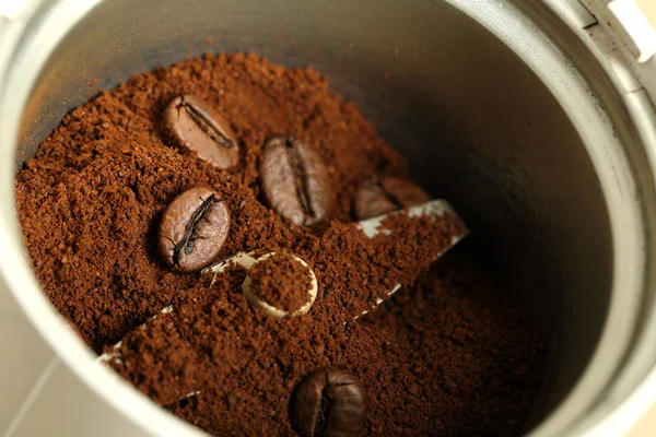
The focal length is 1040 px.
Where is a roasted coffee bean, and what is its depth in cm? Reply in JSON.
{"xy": [295, 181], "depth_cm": 12.8}
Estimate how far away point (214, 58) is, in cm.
13.2
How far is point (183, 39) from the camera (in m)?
0.128
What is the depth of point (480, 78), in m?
0.128
